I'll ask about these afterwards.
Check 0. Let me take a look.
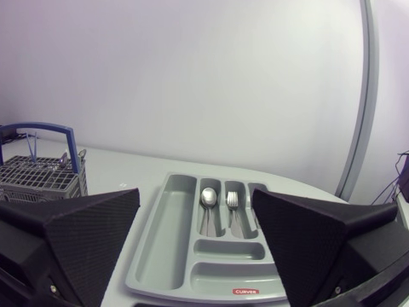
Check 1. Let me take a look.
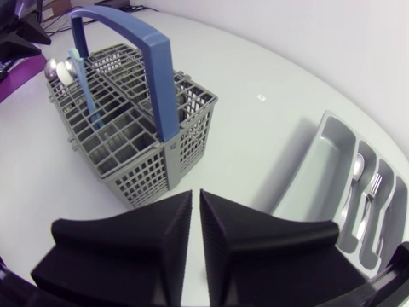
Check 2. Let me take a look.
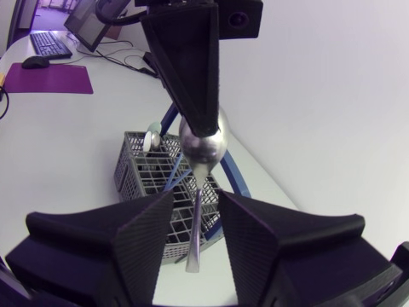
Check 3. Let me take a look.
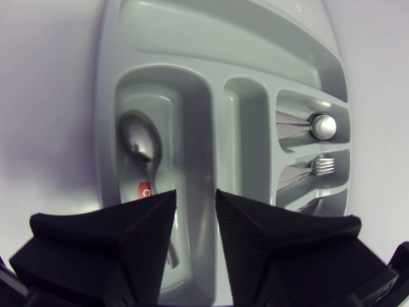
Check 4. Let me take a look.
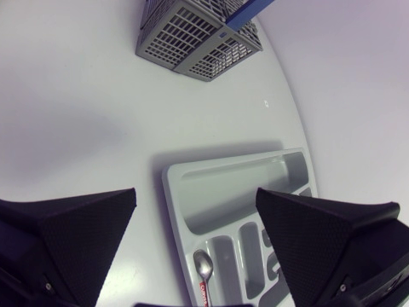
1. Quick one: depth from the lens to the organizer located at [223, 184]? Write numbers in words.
twenty-nine centimetres
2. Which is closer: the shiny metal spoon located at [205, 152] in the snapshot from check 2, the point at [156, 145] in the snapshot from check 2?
the shiny metal spoon located at [205, 152] in the snapshot from check 2
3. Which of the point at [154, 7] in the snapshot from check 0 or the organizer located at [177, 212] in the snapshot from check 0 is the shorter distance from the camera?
the organizer located at [177, 212] in the snapshot from check 0
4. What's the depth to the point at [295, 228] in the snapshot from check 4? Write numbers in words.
seven centimetres
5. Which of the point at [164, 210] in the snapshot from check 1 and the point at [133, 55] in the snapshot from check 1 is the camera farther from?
the point at [133, 55] in the snapshot from check 1
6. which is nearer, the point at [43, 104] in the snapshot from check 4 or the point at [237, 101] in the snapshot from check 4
the point at [43, 104] in the snapshot from check 4
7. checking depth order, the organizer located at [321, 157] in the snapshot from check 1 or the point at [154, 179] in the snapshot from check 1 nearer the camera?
the point at [154, 179] in the snapshot from check 1
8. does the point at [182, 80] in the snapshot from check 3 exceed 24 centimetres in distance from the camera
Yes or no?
no
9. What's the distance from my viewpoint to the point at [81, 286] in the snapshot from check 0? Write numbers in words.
five centimetres
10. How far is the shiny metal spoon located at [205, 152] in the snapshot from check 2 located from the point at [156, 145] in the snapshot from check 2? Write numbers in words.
twenty-four centimetres
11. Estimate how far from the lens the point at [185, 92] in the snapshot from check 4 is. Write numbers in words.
twenty-nine centimetres
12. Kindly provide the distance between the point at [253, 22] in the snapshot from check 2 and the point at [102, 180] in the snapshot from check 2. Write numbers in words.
thirty-eight centimetres
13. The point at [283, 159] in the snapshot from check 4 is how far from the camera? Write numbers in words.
forty-three centimetres
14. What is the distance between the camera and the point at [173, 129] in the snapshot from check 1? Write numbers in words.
sixteen centimetres
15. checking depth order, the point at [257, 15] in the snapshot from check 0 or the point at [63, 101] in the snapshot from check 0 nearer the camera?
the point at [257, 15] in the snapshot from check 0
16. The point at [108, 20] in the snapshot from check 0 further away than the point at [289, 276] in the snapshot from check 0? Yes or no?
yes
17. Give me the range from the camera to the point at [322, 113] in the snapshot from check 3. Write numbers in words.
twenty-six centimetres
